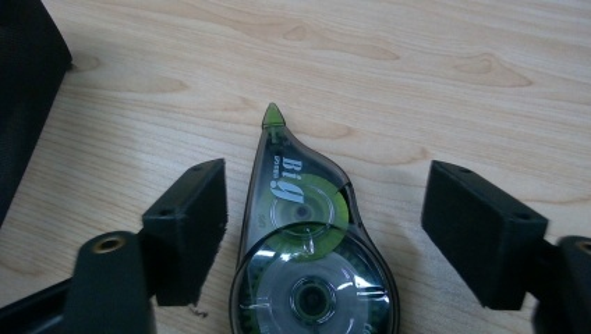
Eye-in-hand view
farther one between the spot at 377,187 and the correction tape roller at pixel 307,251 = spot at 377,187
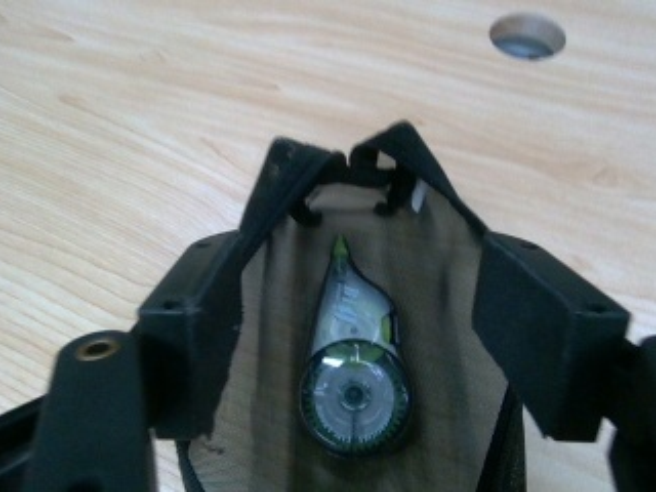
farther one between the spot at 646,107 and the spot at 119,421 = spot at 646,107
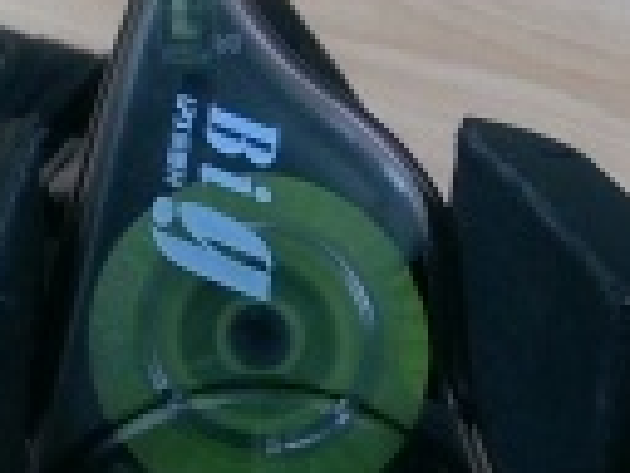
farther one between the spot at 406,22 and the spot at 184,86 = spot at 406,22
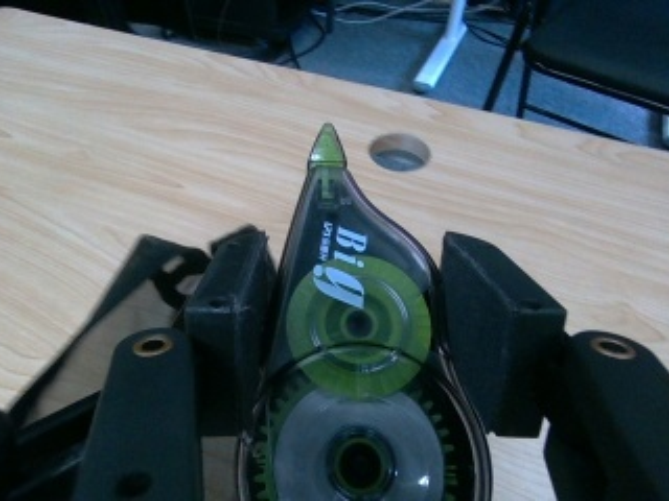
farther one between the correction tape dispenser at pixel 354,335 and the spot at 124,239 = spot at 124,239
